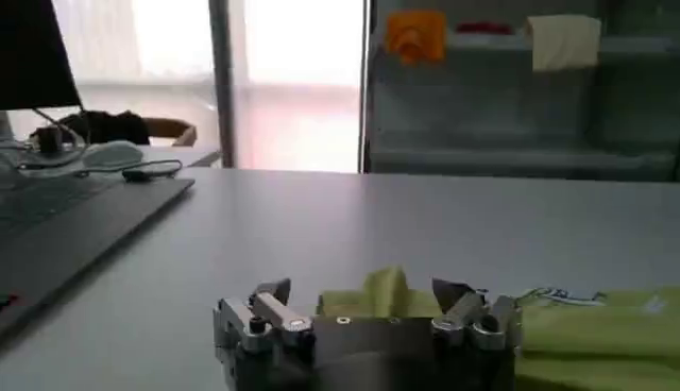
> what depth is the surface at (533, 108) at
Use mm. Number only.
1467
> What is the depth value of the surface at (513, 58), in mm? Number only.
1402
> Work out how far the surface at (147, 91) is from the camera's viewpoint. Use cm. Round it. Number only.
178
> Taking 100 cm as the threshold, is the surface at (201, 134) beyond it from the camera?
yes
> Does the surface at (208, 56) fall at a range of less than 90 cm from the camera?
no
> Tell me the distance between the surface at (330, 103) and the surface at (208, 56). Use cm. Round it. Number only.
64
